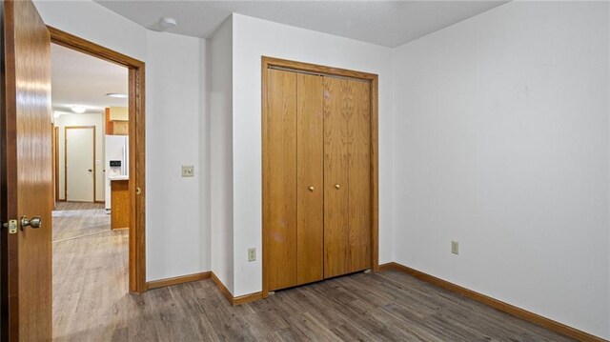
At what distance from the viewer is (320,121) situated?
324 cm

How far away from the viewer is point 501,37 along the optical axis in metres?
2.65

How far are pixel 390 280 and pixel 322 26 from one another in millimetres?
2411

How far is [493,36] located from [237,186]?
7.60 feet

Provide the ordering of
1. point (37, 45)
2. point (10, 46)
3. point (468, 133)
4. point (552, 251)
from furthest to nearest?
point (468, 133) > point (552, 251) > point (37, 45) > point (10, 46)

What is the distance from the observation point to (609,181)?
83.3 inches

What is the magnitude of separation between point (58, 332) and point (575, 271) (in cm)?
344

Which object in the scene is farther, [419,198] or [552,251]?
[419,198]

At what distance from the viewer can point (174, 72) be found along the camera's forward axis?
10.5 ft

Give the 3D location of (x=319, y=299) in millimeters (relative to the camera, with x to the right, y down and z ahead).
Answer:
(123, 1069, 2914)

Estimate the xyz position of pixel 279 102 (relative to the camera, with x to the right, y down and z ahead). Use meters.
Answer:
(-0.22, -0.60, 3.04)

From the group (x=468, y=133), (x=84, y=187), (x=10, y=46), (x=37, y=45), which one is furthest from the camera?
(x=84, y=187)

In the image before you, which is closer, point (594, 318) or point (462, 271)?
point (594, 318)

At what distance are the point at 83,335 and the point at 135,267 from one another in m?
0.77

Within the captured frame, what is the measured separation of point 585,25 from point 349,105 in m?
1.82

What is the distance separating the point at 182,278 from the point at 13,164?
2.00 meters

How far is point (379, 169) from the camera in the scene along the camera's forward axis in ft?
11.8

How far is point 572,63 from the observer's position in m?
2.27

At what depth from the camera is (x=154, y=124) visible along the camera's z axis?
312 centimetres

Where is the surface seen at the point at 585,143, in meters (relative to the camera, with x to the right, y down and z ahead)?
(1.77, -0.17, 2.21)

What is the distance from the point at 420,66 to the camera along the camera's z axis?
3.36m

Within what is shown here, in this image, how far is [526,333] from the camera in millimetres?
2340

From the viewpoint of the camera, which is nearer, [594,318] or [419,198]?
[594,318]
